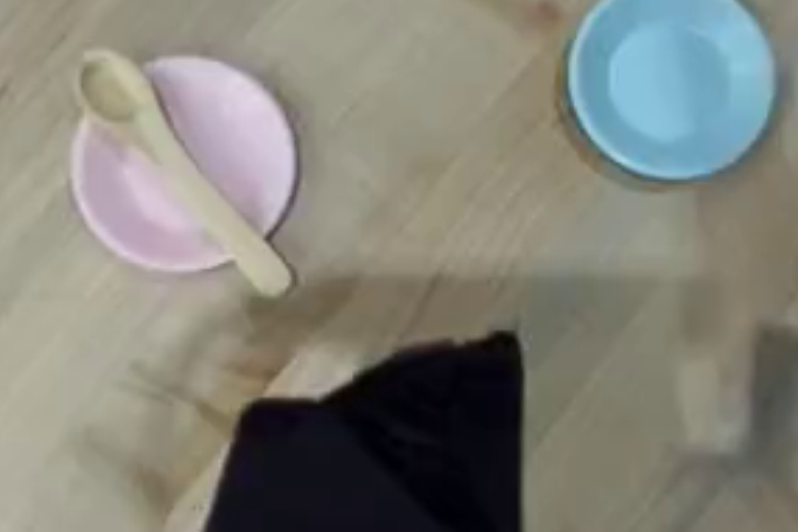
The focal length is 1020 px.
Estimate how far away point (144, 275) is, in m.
0.375
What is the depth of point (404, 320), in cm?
38.1
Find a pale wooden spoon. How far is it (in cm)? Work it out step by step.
Location: (119, 96)
Opposite edges: (82, 60), (293, 278)
Size in pixels = sqrt((293 - 82)^2 + (278 - 60)^2) = 303 px
Physical size ≈ 11.0 cm
Depth = focal length * physical size / size in pixels = 1020 * 11.0 / 303 = 37.0 cm
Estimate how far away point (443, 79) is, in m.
0.391
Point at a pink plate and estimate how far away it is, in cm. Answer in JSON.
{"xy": [231, 121], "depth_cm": 37.6}
